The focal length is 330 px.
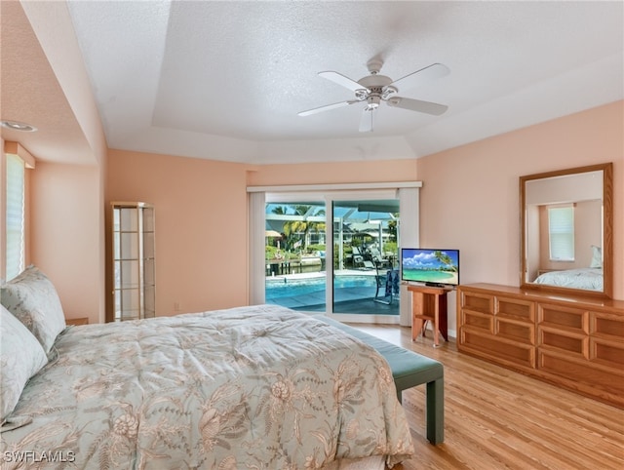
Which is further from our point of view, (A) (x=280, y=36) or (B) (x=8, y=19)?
(A) (x=280, y=36)

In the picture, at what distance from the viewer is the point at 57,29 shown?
157cm

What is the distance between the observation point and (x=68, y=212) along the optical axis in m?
3.12

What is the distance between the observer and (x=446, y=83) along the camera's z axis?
3.11 meters

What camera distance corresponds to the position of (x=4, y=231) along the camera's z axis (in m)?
2.44

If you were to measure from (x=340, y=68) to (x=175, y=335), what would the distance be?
2.46 m

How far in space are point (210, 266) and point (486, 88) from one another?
4.11m

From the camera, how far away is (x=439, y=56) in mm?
2631

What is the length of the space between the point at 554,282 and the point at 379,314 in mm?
2453

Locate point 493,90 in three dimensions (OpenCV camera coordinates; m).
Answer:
(1.81, -1.44, 3.26)

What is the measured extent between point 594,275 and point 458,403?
1.83 metres

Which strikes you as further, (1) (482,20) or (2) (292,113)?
(2) (292,113)

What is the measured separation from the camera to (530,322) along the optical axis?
3.18 m

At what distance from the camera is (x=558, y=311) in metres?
2.99

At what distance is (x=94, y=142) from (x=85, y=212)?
2.40 feet

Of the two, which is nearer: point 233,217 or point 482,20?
point 482,20

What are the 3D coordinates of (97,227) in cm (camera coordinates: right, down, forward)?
(-209, -7, 321)

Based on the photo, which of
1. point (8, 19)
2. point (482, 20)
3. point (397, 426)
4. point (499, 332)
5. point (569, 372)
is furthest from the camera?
point (499, 332)

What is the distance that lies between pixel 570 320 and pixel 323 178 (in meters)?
3.50

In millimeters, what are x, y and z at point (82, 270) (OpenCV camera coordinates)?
(-2219, 344, 3170)

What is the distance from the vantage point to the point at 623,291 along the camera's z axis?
2908 mm

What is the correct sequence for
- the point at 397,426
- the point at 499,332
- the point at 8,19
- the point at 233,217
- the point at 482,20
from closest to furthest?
the point at 8,19 < the point at 397,426 < the point at 482,20 < the point at 499,332 < the point at 233,217

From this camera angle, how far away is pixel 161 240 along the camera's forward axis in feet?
15.0
